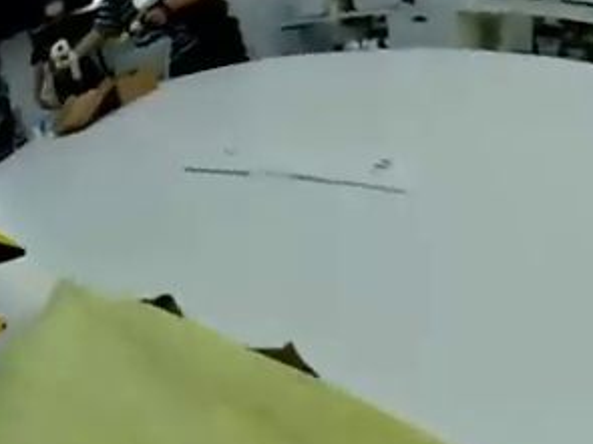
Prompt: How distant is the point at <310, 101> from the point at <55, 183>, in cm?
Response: 47.1 cm

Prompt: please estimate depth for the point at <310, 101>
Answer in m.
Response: 0.608 m

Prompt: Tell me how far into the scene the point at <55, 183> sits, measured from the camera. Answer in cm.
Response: 69.0 cm

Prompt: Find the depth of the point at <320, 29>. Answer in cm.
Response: 297.8 cm

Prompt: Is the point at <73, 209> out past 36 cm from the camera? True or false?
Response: true

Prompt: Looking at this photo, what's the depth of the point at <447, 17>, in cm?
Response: 197.3 cm

